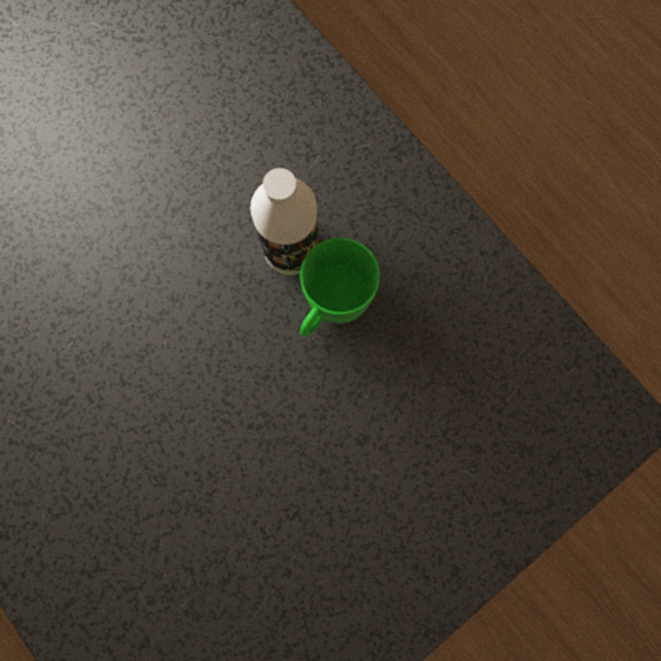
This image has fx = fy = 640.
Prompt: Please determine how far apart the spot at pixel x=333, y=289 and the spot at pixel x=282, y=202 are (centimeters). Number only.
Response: 17.7

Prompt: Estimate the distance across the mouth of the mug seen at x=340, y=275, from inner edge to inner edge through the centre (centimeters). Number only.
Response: 8.0

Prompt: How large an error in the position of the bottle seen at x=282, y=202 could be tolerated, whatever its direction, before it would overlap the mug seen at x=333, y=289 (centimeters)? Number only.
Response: 0.4

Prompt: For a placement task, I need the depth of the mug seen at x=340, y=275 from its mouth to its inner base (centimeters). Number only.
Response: 6.9

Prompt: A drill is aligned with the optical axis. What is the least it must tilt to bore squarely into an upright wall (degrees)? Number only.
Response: 78

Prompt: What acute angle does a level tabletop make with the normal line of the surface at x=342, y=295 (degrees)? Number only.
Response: 90

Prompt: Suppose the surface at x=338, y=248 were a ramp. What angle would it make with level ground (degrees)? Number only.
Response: 86

